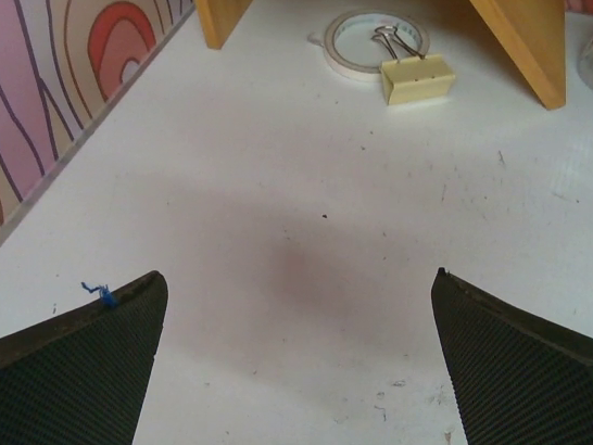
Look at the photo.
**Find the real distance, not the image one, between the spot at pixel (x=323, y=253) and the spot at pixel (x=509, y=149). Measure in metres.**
Around 0.165 m.

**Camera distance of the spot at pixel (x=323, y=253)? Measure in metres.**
Around 0.274 m.

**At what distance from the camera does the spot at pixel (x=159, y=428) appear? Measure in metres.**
Around 0.223 m.

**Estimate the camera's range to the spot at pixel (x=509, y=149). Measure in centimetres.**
Around 31.4 cm.

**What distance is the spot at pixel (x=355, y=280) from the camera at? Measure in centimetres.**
Around 26.3 cm.

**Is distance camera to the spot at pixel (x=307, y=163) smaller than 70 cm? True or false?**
True.

